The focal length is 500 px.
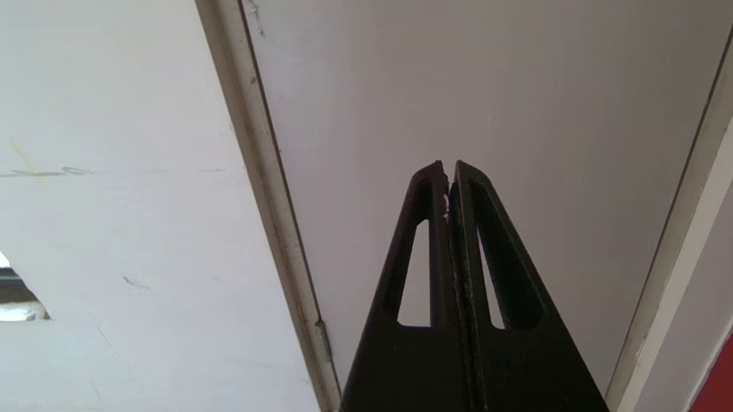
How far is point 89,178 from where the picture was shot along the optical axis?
66.2 centimetres

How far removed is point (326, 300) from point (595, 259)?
41.8 centimetres

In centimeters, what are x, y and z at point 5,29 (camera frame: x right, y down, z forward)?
(-37.5, -18.4, 54.2)

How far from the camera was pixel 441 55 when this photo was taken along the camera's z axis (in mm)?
535

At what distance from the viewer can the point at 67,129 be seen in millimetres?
616

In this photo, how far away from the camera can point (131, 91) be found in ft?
1.88

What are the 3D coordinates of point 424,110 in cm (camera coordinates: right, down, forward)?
(6.9, -11.2, 57.9)

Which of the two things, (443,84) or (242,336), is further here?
(242,336)

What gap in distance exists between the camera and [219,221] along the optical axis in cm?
68.4

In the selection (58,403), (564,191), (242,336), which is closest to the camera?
(564,191)

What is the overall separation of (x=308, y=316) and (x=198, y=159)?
0.34 m

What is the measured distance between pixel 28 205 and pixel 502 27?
25.92 inches

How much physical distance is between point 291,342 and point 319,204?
0.942 feet

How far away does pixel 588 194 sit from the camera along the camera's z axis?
62.6cm

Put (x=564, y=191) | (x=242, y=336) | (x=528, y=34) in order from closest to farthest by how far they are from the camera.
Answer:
(x=528, y=34) → (x=564, y=191) → (x=242, y=336)

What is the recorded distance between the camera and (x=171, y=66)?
545 millimetres

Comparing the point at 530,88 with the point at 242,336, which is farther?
the point at 242,336

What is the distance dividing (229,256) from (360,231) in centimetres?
19.0

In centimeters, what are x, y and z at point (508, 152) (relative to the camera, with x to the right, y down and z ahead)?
(17.5, -6.6, 60.0)

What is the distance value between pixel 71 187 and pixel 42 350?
1.463ft

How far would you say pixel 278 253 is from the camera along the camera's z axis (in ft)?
2.42

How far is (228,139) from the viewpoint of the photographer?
59.8 centimetres

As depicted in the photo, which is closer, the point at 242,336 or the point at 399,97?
the point at 399,97
